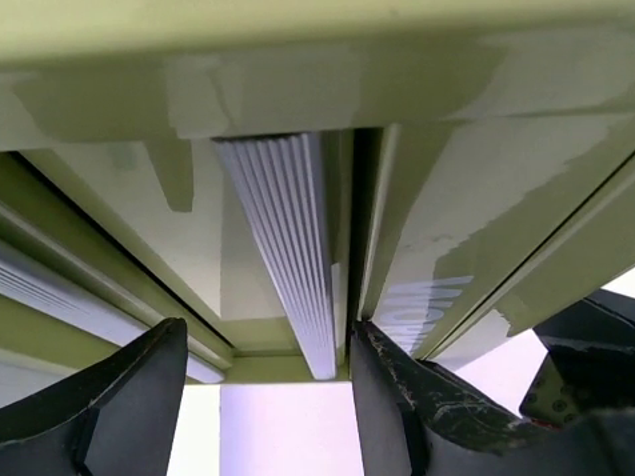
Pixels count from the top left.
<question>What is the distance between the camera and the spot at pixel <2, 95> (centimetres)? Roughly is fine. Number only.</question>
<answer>5</answer>
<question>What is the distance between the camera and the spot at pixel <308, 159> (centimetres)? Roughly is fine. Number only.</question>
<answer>7</answer>
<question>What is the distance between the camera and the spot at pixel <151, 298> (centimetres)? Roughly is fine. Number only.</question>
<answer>16</answer>
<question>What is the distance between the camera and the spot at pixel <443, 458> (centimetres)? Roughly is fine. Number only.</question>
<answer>6</answer>
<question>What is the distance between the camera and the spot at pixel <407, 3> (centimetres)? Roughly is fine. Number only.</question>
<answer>5</answer>
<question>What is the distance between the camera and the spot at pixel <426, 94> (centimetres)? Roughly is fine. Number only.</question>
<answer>5</answer>
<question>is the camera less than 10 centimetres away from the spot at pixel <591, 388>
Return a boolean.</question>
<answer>false</answer>
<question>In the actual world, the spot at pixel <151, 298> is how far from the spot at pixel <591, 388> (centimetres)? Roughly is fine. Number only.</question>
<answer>21</answer>
